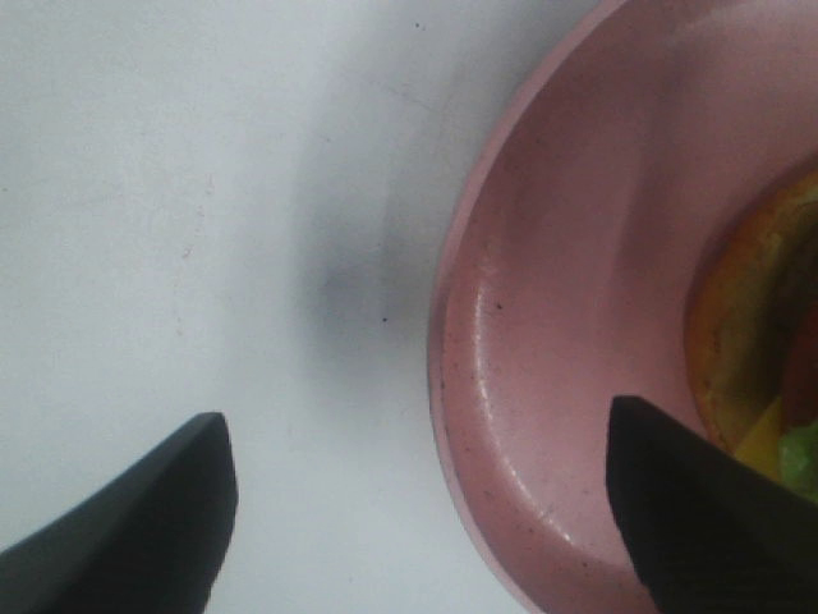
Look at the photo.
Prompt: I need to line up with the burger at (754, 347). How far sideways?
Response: That's 8.6 cm to the right.

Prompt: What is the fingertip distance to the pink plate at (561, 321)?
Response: 6.4 cm away.

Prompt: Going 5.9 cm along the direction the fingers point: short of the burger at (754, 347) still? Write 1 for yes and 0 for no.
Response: 0

